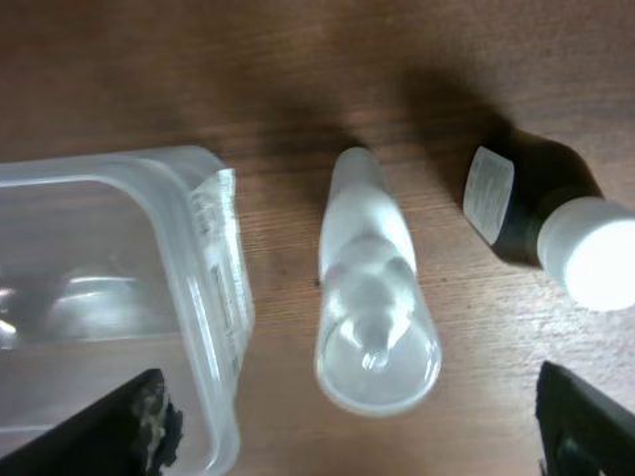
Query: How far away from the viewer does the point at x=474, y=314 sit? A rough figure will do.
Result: 25 cm
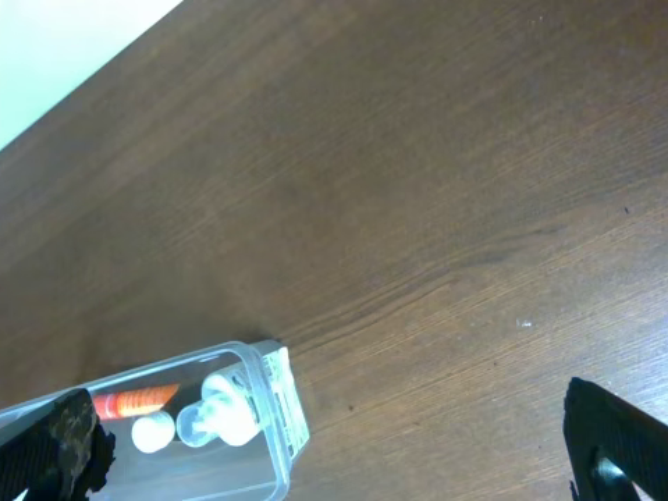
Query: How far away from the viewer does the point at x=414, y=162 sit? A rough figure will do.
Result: 43 cm
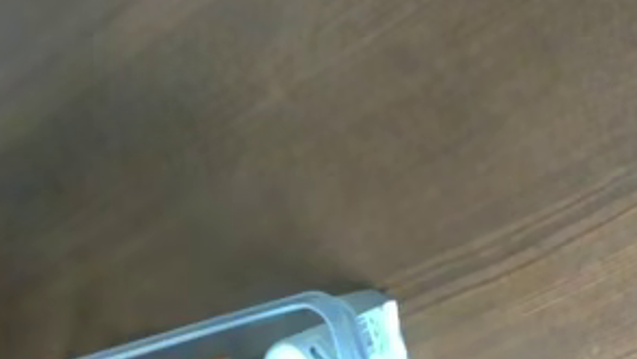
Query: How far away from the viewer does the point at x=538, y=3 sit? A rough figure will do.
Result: 42 cm
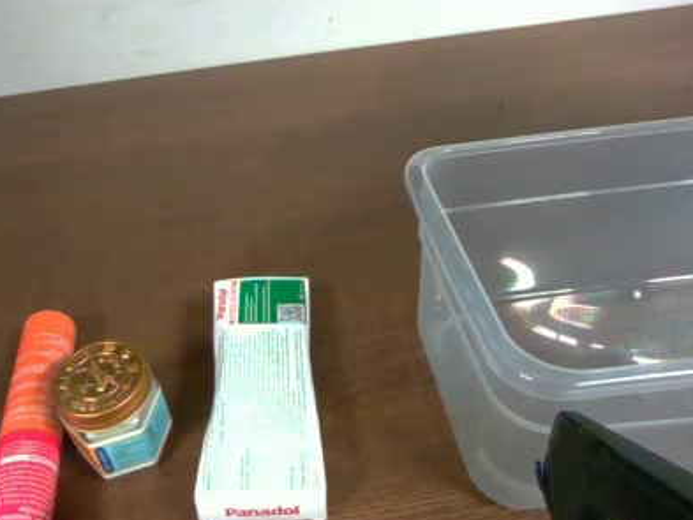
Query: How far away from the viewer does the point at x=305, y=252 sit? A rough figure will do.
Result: 36 cm
